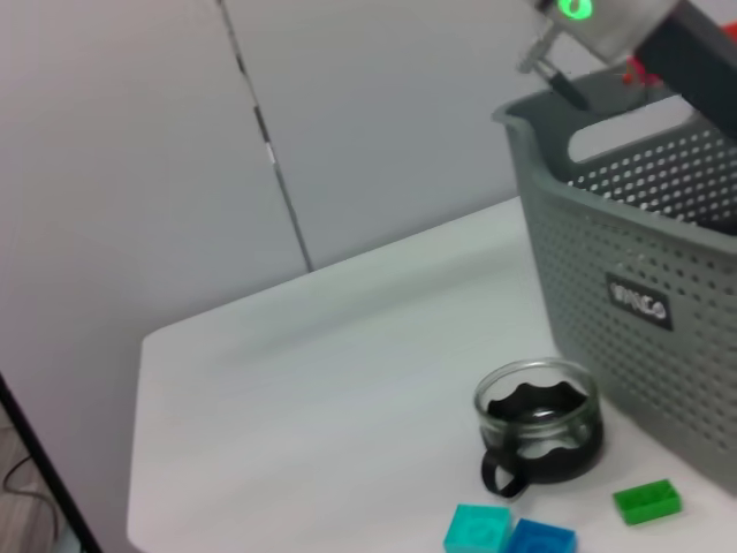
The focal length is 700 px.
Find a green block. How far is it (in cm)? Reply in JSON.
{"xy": [656, 500], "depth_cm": 37.8}
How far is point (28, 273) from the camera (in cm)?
84.0
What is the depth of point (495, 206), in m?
0.925
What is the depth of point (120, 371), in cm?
90.1
